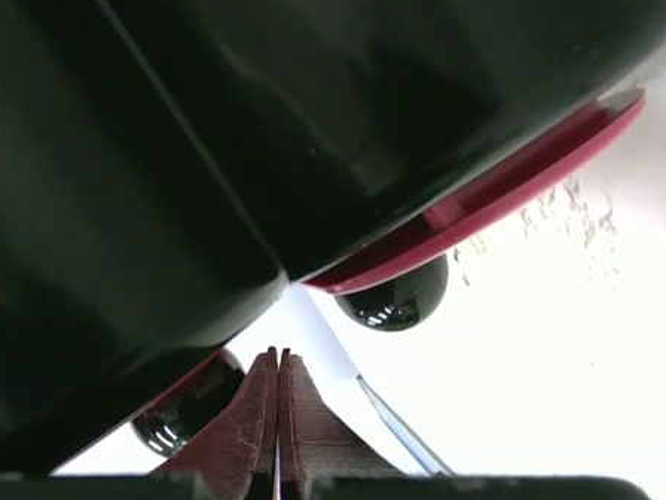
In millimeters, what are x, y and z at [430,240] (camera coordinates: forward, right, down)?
(77, 12, -1)

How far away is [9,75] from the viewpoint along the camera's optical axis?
0.061m

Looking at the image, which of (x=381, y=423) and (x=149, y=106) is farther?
(x=381, y=423)

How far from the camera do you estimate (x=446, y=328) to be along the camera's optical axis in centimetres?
27.0

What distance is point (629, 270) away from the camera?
123 millimetres

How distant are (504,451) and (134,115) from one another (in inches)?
11.81

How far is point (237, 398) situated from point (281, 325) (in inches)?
25.32

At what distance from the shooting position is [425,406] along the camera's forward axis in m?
0.447

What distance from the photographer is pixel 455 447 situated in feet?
1.429

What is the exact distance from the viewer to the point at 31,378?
6.2 cm

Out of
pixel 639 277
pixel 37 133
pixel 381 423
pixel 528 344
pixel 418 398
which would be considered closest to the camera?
pixel 37 133

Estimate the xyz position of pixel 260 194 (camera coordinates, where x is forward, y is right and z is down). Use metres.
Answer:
(0.068, -0.008, -0.006)

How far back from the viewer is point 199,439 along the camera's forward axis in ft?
0.285

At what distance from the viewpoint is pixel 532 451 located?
26.5 centimetres

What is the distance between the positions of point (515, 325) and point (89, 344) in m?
0.159

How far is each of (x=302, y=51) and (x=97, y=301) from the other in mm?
35

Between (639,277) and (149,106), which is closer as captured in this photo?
(149,106)

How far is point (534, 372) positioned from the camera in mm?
205

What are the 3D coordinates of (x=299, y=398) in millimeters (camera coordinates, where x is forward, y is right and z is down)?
(107, -6, 28)

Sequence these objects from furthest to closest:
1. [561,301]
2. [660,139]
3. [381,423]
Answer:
[381,423]
[561,301]
[660,139]

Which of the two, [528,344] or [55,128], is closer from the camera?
[55,128]

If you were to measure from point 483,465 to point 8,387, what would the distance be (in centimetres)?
37.0

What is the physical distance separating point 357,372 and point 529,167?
2.431 feet
